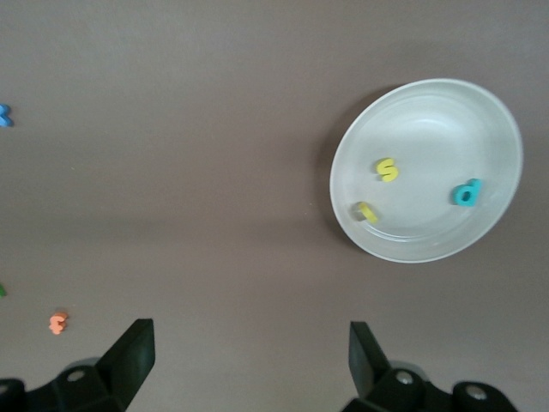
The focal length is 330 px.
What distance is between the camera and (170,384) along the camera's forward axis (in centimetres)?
47.9

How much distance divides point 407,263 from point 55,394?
0.385 metres

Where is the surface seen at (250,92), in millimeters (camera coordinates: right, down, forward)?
(-27, -118, 340)

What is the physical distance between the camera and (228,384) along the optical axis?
479mm

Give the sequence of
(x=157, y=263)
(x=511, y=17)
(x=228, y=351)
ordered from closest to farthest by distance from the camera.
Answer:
(x=511, y=17)
(x=157, y=263)
(x=228, y=351)

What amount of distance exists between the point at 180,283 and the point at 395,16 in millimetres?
381

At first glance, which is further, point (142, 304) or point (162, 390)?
point (162, 390)

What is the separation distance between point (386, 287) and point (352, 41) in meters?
0.288

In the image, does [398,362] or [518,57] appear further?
[398,362]

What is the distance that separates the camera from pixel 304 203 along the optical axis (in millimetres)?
382

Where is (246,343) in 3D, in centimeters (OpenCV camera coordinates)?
(-4.1, 18.7, 45.3)

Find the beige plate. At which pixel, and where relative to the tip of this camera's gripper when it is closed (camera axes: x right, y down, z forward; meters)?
(479, 111), offset (0.215, -0.156, 0.167)

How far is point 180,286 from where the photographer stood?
42.2 cm

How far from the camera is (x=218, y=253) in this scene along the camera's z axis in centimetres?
40.5

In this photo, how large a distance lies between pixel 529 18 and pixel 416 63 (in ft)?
0.359

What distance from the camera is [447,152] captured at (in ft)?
1.169

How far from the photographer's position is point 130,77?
0.336m

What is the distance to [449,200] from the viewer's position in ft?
1.234
